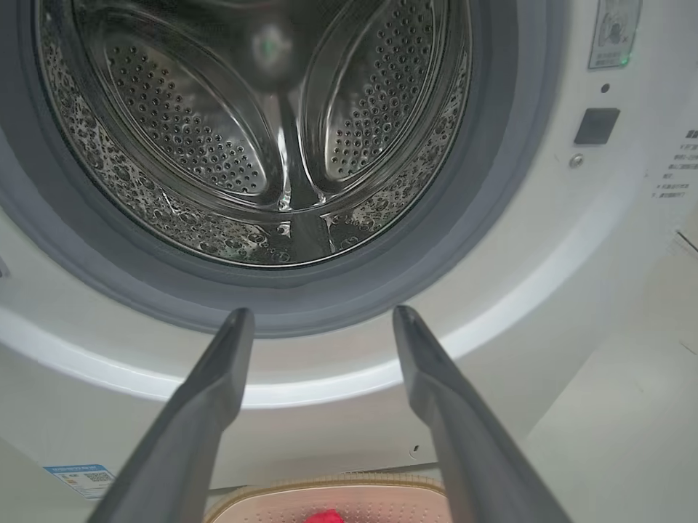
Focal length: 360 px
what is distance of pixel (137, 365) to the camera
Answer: Approximately 0.271 metres.
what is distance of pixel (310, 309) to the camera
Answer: Approximately 0.272 metres.
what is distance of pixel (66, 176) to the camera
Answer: Approximately 0.205 metres.
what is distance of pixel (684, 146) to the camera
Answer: Approximately 0.207 metres.
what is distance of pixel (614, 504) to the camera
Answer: Approximately 0.459 metres.
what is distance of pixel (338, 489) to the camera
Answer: Approximately 0.336 metres.
